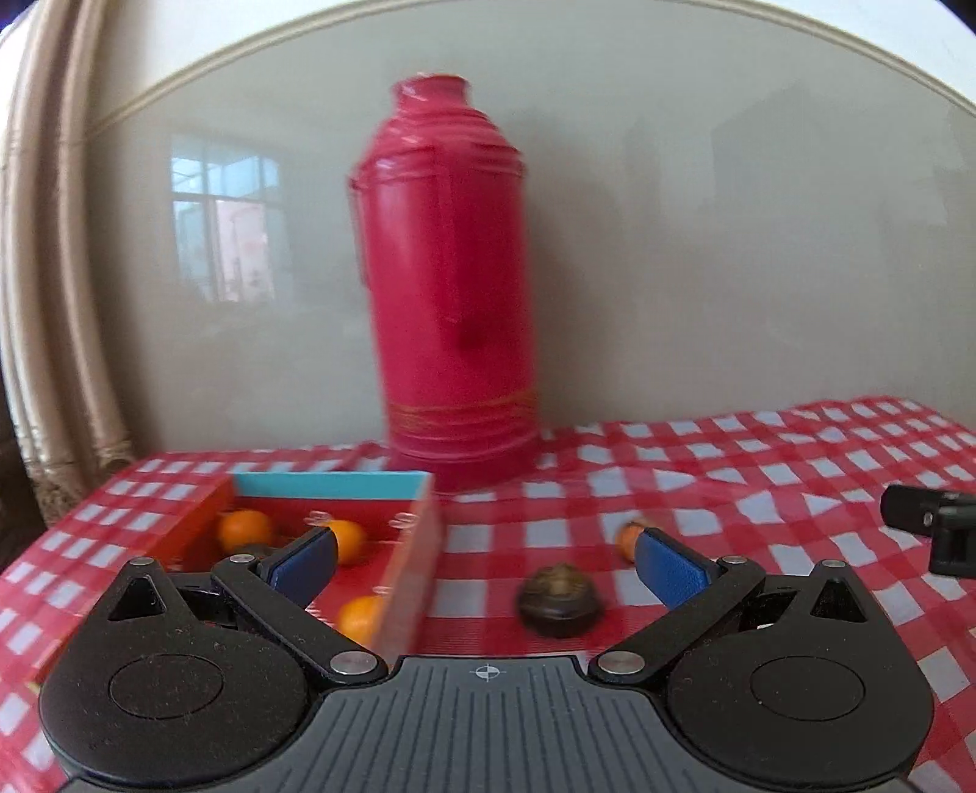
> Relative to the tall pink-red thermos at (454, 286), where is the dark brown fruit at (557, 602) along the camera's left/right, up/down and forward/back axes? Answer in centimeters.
right by 5.9, down by 18.6, back by 8.7
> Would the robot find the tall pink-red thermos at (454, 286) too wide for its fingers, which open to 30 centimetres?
no
